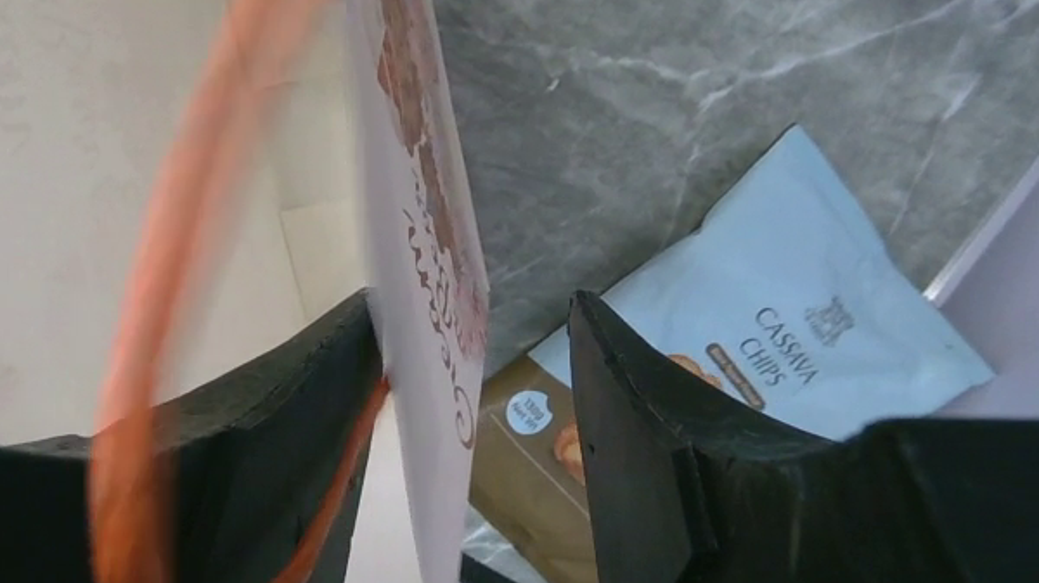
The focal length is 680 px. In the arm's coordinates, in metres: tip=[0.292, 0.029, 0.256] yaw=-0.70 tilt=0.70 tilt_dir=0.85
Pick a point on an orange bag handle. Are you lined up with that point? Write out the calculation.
Orange bag handle: pixel (125, 523)
Going straight down, the gripper lands at: (485, 177)
Gap right in the image: about -0.025 m
Gap up in the image: about 0.012 m (measured in the arm's xy plane; from this camera angle, the point appears below the landing spot)
Image right, in the arm's axes = (cos(yaw), sin(yaw)) = (cos(-0.70), sin(-0.70)) = (0.765, -0.644)
Image up, in the arm's axes = (-sin(yaw), cos(yaw)) = (0.644, 0.765)
Move = gap right * image right + gap up * image up = -0.025 * (0.765, -0.644) + 0.012 * (0.644, 0.765) = (-0.011, 0.025) m
Goal = tip + move = (0.292, 0.029) + (-0.011, 0.025) = (0.281, 0.054) m
Length of the move = sqrt((-0.011)^2 + 0.025^2) = 0.027 m
Lined up (within 0.02 m)? 0.027 >= 0.02, so no
